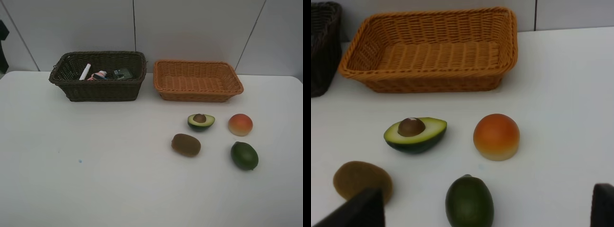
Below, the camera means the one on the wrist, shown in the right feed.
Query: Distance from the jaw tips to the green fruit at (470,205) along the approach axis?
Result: 0.188 m forward.
